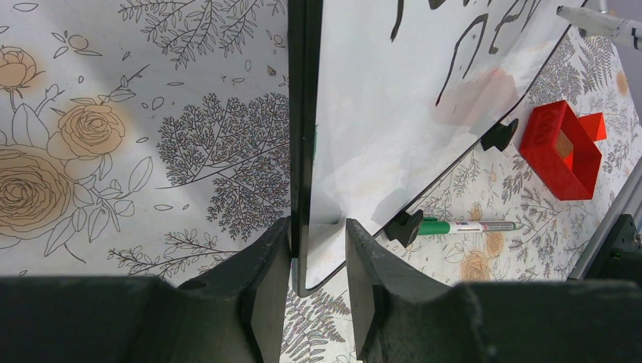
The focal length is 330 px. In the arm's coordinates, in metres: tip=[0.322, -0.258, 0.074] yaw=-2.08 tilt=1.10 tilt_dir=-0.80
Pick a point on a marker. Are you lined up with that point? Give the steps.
Marker: pixel (433, 227)
Spot straight below the gripper: (317, 225)
Gap right in the picture ≈ 0.134 m
Gap up in the picture ≈ 0.002 m
Picture right, in the arm's axes = (cos(yaw), sin(yaw)) = (cos(-2.08), sin(-2.08)) = (-0.487, -0.873)
Picture up, in the arm's axes = (-sin(yaw), cos(yaw)) = (0.873, -0.487)
Move = gap right · picture right + gap up · picture up = 0.134 · (-0.487, -0.873) + 0.002 · (0.873, -0.487) = (-0.064, -0.118) m
Goal = tip + move = (0.322, -0.258) + (-0.064, -0.118) = (0.258, -0.376) m
Length of the move = √((-0.064)² + (-0.118)²) = 0.134 m
Lined up (within 0.02 m)? 0.134 ≥ 0.02, so no
